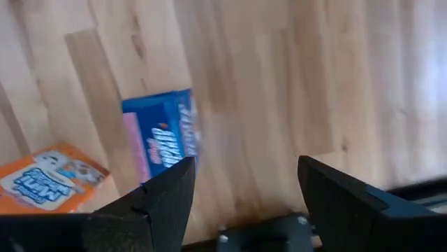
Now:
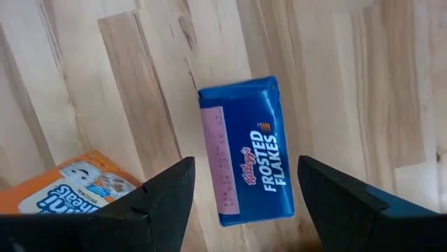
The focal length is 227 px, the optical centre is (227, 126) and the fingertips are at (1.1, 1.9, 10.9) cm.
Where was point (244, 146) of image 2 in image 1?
[149, 138]
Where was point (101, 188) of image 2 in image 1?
[68, 171]
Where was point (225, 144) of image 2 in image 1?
[138, 137]
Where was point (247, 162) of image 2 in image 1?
[152, 148]
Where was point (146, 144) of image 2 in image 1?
[107, 136]
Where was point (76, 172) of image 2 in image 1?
[47, 159]
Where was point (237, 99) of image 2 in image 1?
[146, 107]
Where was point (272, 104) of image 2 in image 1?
[169, 110]
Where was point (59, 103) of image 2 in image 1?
[34, 104]
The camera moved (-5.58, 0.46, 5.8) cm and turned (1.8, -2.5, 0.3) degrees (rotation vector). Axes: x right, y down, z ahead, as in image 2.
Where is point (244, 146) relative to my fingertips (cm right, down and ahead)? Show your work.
In image 1: (149, 138)
Lens distortion: small
Corrected for the turn = (149, 138) rotated by (-1.8, 2.5, -0.3) degrees = (160, 145)
Parallax in x = 160 - 244 = -84 px
Pixels from centre = 160 - 227 = -67 px
Depth = (focal length × move right - pixels from centre × move ahead) / parallax = (227 × (-5.58) - (-67) × 5.8) / (-84) = (-1266.66 - (-388.6)) / (-84) = -878.06 / (-84) = 10.5 cm
Right of the camera = (x - centre x) × depth / focal length = (244 - 227) × 10.5 / 227 = 0.8 cm
Down from the camera = (y - centre y) × depth / focal length = (146 - 126) × 10.5 / 227 = 0.9 cm
From the fingertips = (right, down, depth) - fingertips = (0.8, 0.9, 10.5) - (1.1, 1.9, 10.9) = (-0.3, -1.0, -0.4) cm
Between the fingers? yes
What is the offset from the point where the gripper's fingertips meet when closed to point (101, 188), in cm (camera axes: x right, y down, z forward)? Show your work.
In image 1: (68, 171)
Lens distortion: small, but the shift is too small to rely on once the turn is undone
Depth ≈ 19.8 cm
Right of the camera = (x - centre x) × depth / focal length = (101 - 227) × 19.8 / 227 = -11.0 cm
Down from the camera = (y - centre y) × depth / focal length = (188 - 126) × 19.8 / 227 = 5.4 cm
From the fingertips = (right, down, depth) - fingertips = (-11.0, 5.4, 19.8) - (1.1, 1.9, 10.9) = (-12.1, 3.5, 8.9) cm
Between the fingers? no
